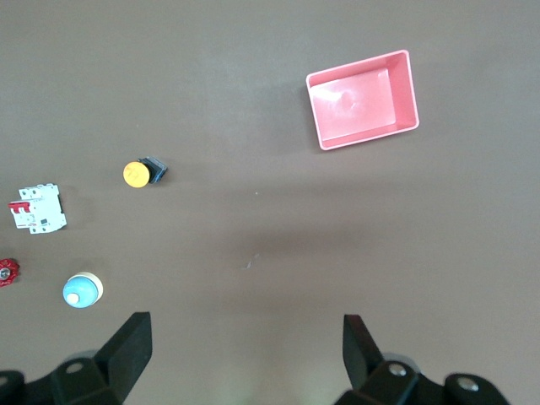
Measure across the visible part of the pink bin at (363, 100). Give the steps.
Real size ~ 15.2 cm
Opposite edges: (313, 112), (413, 88)
Size in pixels = sqrt((413 - 313)**2 + (112 - 88)**2) = 103 px
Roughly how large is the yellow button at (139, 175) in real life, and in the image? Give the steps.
Real size ~ 3.9 cm
Opposite edges: (123, 175), (149, 175)
Size in pixels = 149 - 123 = 26 px
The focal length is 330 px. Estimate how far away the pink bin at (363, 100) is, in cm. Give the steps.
Distance from the camera = focal length * real size / size in pixels = 330 * 15.2 / 103 = 48.7 cm
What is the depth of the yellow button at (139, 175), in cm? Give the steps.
Distance from the camera = focal length * real size / size in pixels = 330 * 3.9 / 26 = 49.5 cm
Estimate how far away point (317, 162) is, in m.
0.55
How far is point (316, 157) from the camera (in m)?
0.55
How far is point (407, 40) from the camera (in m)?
0.50
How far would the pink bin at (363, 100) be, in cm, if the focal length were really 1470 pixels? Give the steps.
Distance from the camera = focal length * real size / size in pixels = 1470 * 15.2 / 103 = 216.9 cm
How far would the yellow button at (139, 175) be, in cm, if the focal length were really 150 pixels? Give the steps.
Distance from the camera = focal length * real size / size in pixels = 150 * 3.9 / 26 = 22.5 cm
